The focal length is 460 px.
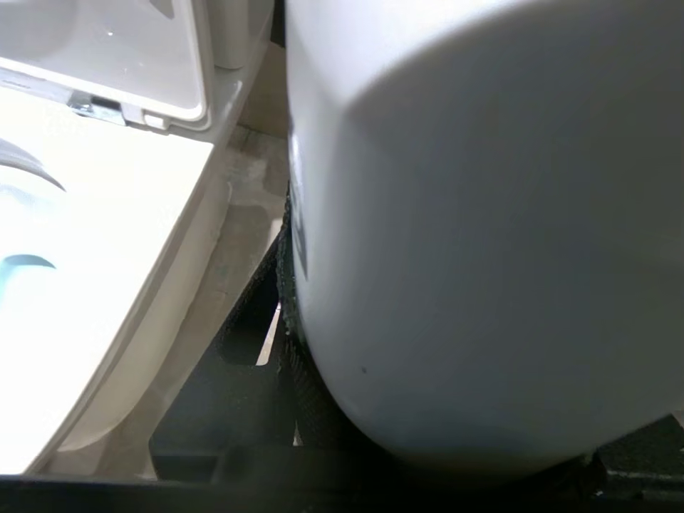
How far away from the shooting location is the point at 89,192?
1.505 ft

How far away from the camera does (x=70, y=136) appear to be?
18.30 inches

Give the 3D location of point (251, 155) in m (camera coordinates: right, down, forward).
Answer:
(-0.192, -0.216, 0.994)

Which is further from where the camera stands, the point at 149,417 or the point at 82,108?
the point at 149,417

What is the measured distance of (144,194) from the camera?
18.51 inches

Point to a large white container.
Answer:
(546, 214)

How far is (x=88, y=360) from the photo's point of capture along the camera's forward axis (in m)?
0.423

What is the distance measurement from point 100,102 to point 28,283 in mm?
249

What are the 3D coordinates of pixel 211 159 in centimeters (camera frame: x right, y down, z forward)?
(-13.7, -10.3, 49.3)

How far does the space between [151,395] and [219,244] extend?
0.302 metres

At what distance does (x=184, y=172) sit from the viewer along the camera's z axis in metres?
0.482

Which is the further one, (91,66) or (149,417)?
(149,417)

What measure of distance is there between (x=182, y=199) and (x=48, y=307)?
21.3 cm

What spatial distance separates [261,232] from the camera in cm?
94.1

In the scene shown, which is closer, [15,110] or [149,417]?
[15,110]

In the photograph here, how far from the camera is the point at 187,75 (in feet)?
1.386

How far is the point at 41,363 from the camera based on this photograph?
50.0 centimetres
